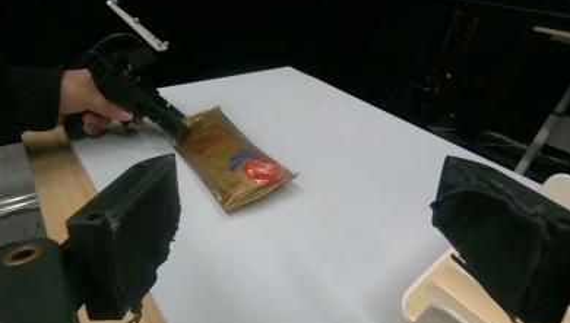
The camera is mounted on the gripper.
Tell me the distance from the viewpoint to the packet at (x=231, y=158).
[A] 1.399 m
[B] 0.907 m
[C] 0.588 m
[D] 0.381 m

D

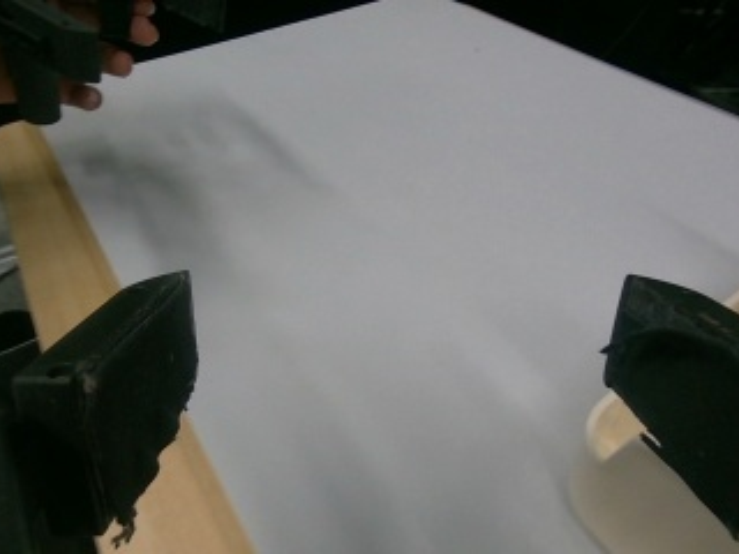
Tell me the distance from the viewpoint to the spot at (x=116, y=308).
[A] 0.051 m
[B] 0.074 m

B

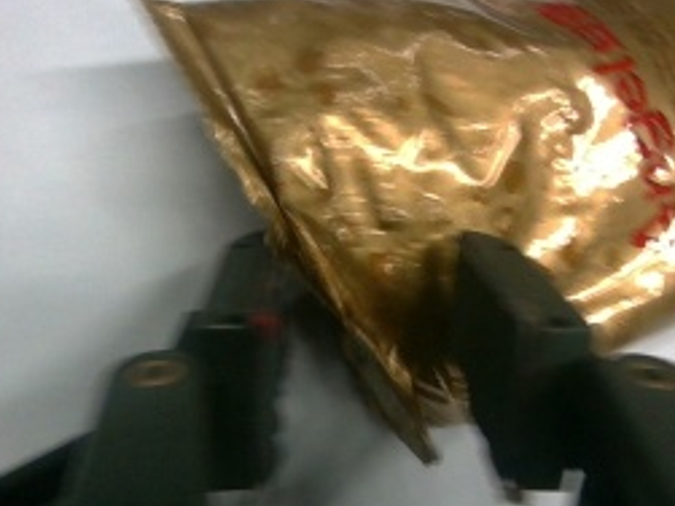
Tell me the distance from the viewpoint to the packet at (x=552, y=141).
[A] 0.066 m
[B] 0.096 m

B

